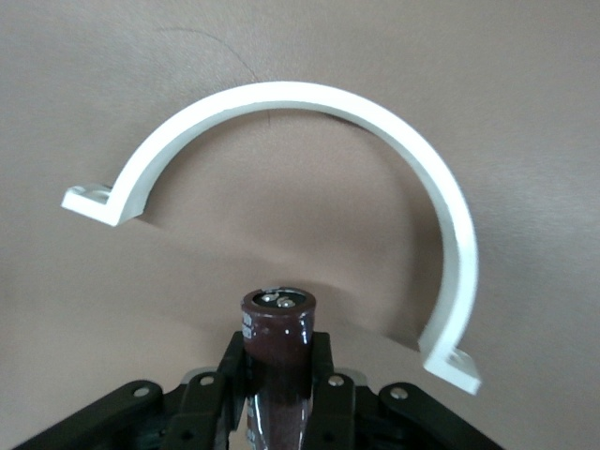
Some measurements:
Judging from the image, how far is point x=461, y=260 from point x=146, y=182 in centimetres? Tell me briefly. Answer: Looks like 13.9 cm.
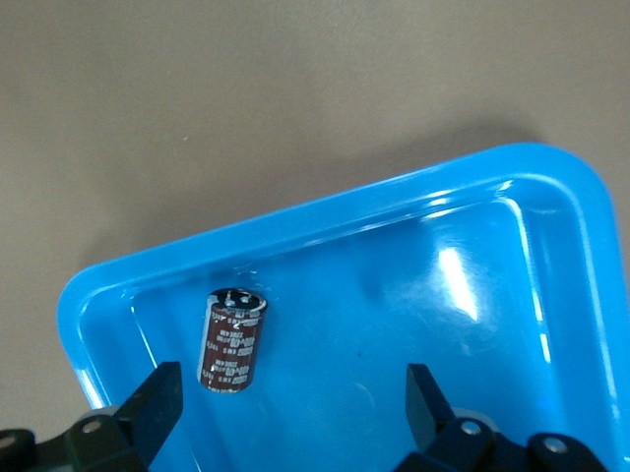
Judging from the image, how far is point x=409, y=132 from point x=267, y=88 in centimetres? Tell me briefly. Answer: Looks like 7.1 cm.
